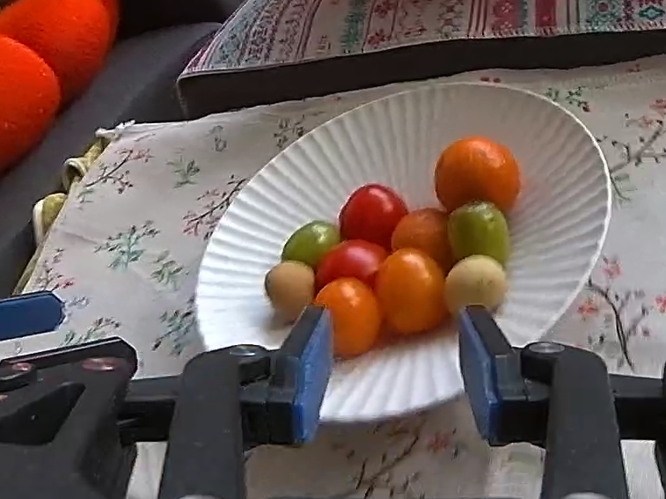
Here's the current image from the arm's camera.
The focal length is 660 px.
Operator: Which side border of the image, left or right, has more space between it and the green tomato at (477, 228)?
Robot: left
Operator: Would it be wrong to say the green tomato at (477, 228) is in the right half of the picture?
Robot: no
